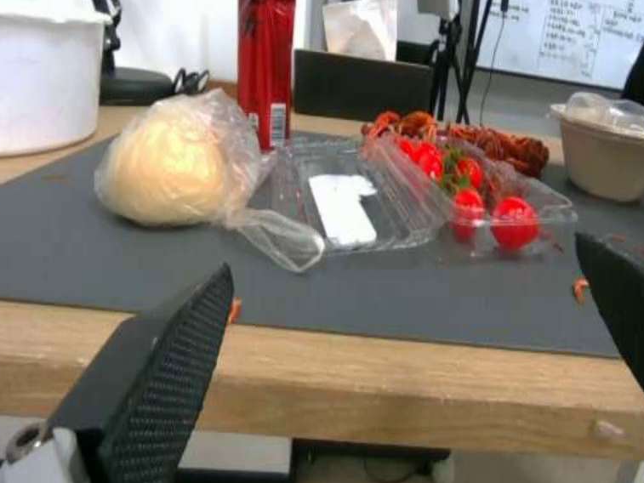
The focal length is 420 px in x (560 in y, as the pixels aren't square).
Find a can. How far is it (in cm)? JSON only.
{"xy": [265, 53], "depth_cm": 41.0}
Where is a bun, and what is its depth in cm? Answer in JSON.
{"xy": [173, 172], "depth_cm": 25.6}
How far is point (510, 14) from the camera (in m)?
2.406
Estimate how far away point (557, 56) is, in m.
2.485
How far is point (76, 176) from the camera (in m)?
0.328
